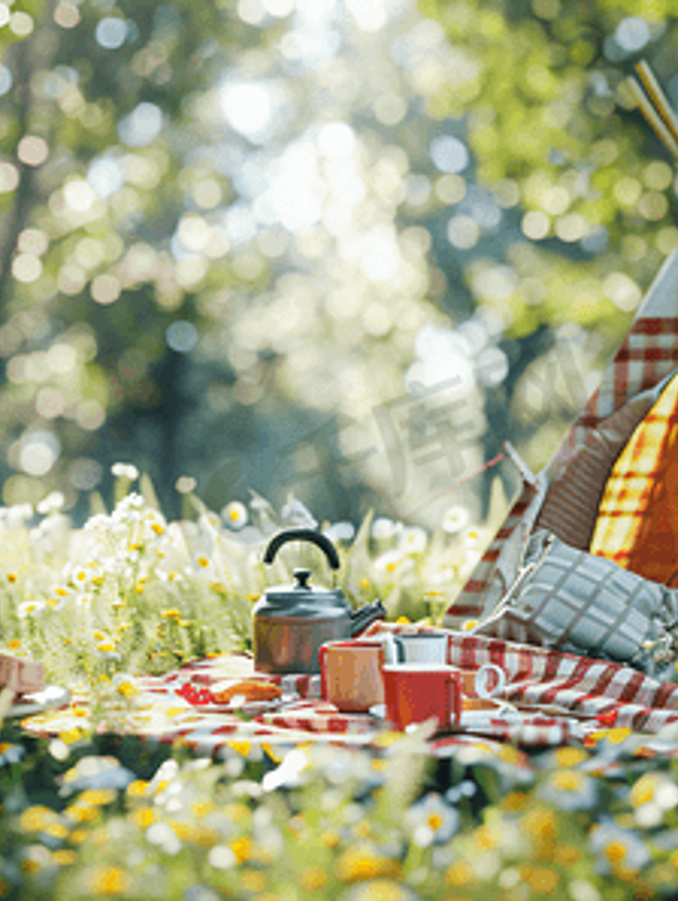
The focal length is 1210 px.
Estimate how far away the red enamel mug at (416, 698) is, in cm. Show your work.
Edge pixels: (383, 699), (461, 699)
Actual size ~ 18.8 cm
Size in pixels = 461 - 383 = 78 px
Distance = focal length * actual size / size in pixels = 1210 * 18.8 / 78 = 291.6 cm
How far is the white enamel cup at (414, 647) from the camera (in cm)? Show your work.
Edge pixels: (386, 649), (448, 649)
Actual size ~ 15.7 cm
Size in pixels = 448 - 386 = 62 px
Distance = focal length * actual size / size in pixels = 1210 * 15.7 / 62 = 306.4 cm
